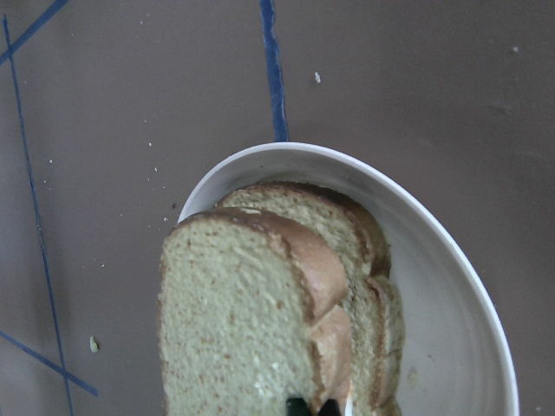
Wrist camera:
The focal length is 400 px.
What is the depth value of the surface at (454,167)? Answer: about 6.5 inches
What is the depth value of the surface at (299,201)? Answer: about 7.4 inches
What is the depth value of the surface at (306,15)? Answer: about 7.8 inches
